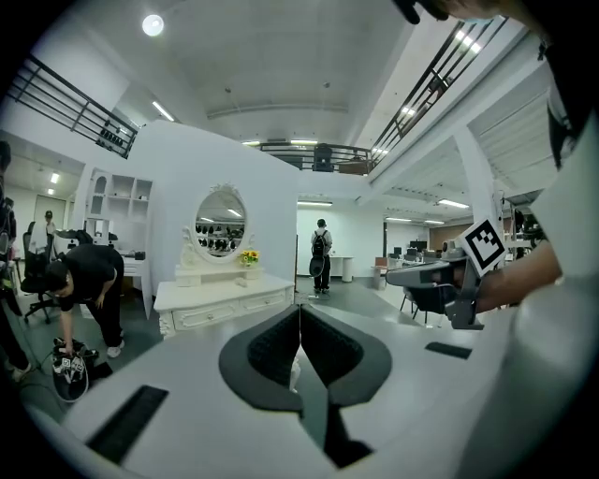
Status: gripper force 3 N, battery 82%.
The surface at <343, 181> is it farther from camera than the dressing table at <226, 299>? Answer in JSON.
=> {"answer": true}
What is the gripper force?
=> The gripper force is 3 N.
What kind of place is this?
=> It is a large indoor office or workshop space with white walls and an upper level with railings.
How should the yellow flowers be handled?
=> Gently, without crushing the petals.
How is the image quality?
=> Wide fisheye distortion, dark corners, slightly soft.
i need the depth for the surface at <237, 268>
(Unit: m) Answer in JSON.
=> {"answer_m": 1.14}
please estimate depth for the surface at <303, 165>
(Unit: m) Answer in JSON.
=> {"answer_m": 3.41}
